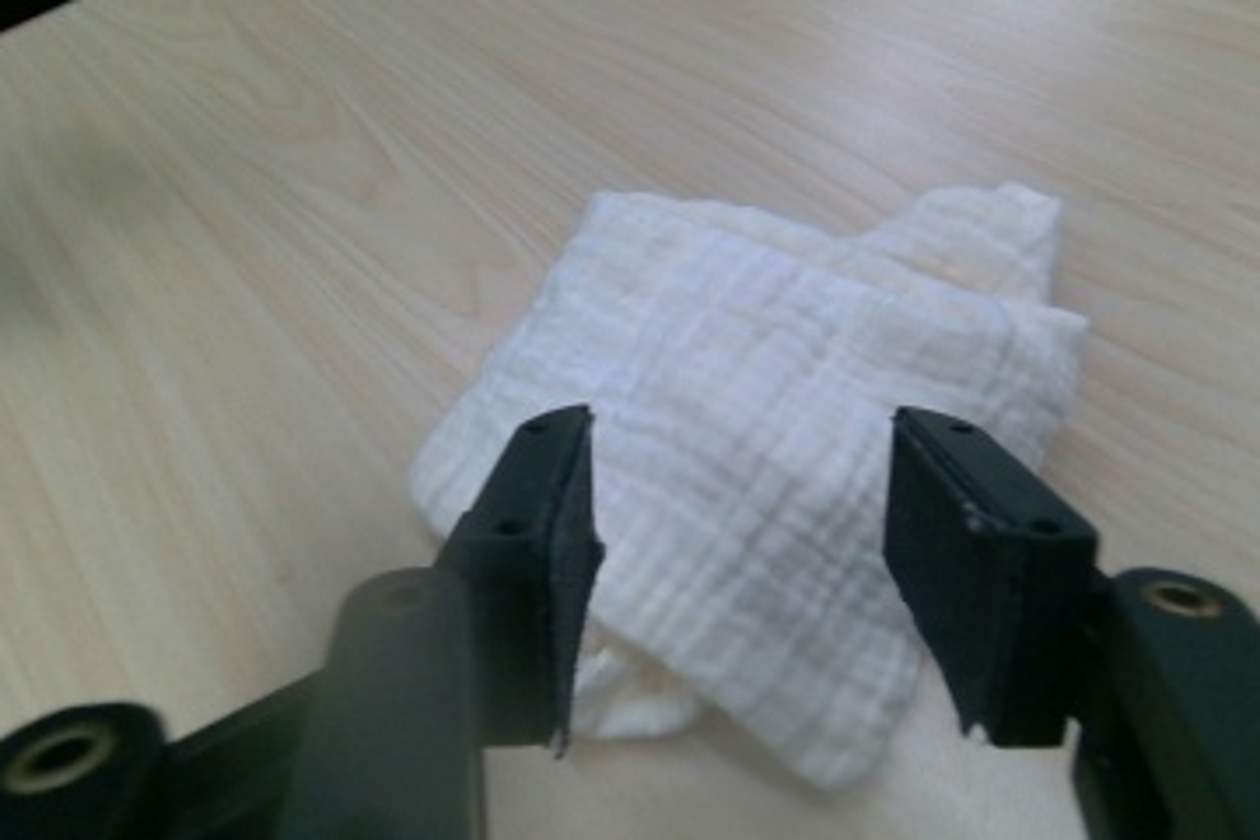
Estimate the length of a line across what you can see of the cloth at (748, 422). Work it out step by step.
Physical size ≈ 12.9 cm
Edge pixels: (582, 733), (848, 236)
Size in pixels = √((848 - 582)² + (733 - 236)²) = 564 px
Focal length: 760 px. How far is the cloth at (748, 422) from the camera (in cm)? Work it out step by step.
Distance = focal length × physical size / size in pixels = 760 × 12.9 / 564 = 17.4 cm
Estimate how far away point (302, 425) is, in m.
0.225
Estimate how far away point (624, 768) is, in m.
0.162
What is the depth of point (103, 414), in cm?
23.8
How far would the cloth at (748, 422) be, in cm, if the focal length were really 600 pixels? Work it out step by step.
Distance = focal length × physical size / size in pixels = 600 × 12.9 / 564 = 13.7 cm
